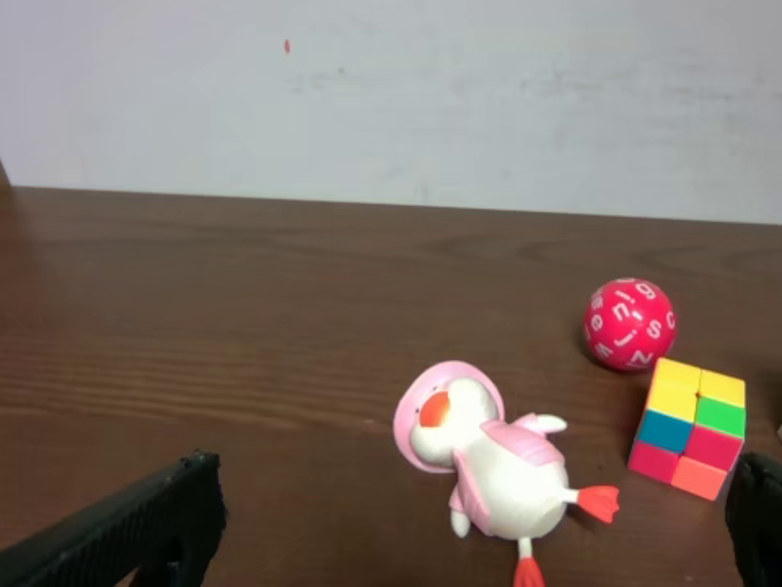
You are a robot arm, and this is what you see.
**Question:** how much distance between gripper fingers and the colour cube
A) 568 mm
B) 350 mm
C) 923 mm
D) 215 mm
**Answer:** D)

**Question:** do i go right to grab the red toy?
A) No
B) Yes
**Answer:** B)

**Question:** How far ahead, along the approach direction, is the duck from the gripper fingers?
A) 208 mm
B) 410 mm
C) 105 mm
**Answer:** C)

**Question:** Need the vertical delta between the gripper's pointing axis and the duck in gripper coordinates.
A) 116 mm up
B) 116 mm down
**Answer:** B)

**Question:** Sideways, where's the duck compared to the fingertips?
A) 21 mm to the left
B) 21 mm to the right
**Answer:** B)

